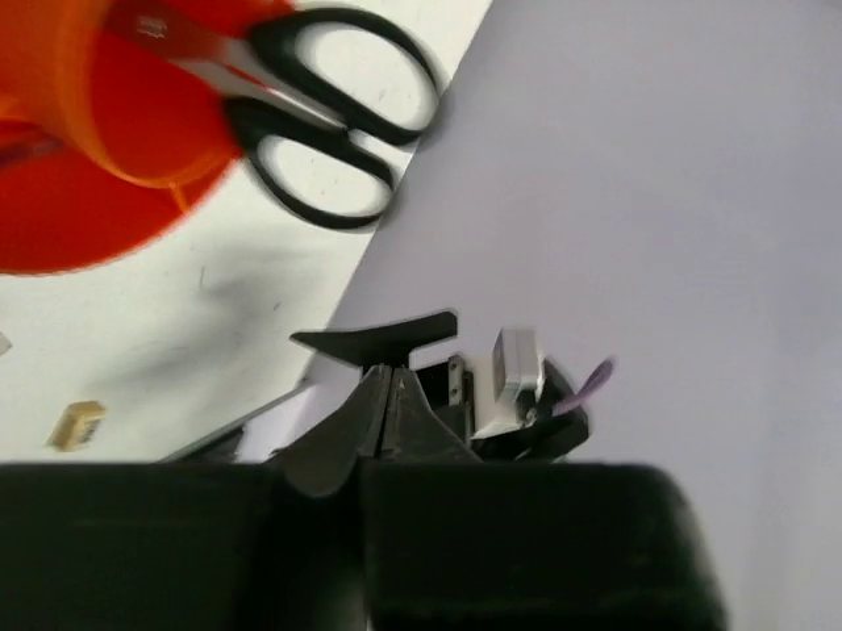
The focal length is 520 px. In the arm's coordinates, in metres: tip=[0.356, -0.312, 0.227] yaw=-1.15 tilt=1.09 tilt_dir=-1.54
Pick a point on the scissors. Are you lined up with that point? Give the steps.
Scissors: at (329, 125)
Where the gripper would land if it went straight down: (18, 168)
Error right in the image ≈ 0.063 m
Error up in the image ≈ 0.006 m
Image right, in the arm's axes = (cos(yaw), sin(yaw)) = (cos(-1.15), sin(-1.15)) = (0.408, -0.913)
Image up, in the arm's axes = (-sin(yaw), cos(yaw)) = (0.913, 0.408)
Move = error right × image right + error up × image up = 0.063 × (0.408, -0.913) + 0.006 × (0.913, 0.408) = (0.031, -0.055) m
Target = tip + move = (0.356, -0.312) + (0.031, -0.055) = (0.387, -0.367) m
Distance to move = √(0.031² + (-0.055)²) = 0.063 m
Lined up (within 0.02 m)? 0.063 ≥ 0.02, so no
